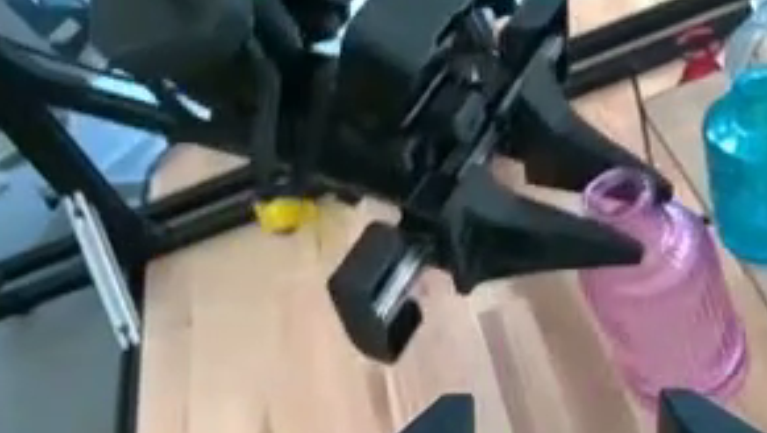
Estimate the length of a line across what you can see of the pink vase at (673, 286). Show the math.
Real size ≈ 5.8 cm
Edges: (593, 314), (720, 270)
Apparent size = √((720 − 593)² + (314 − 270)²) = 134 px
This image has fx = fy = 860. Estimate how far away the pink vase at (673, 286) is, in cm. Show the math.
Distance = focal length × real size ÷ apparent size = 860 × 5.8 ÷ 134 = 37.2 cm
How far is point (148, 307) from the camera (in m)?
0.849
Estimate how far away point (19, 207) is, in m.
2.678
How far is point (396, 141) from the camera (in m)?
0.349
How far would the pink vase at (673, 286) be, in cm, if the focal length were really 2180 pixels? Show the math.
Distance = focal length × real size ÷ apparent size = 2180 × 5.8 ÷ 134 = 94.4 cm
